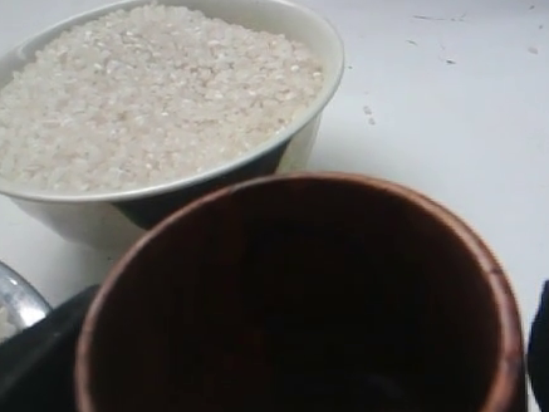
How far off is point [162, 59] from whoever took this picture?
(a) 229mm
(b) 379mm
a
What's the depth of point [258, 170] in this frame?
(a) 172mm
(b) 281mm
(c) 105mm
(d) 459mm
a
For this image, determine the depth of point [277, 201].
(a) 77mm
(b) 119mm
b
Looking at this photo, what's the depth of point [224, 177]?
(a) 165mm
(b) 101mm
a
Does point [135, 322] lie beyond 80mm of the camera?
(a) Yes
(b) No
a
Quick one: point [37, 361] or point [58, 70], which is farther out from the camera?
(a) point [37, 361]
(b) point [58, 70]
b
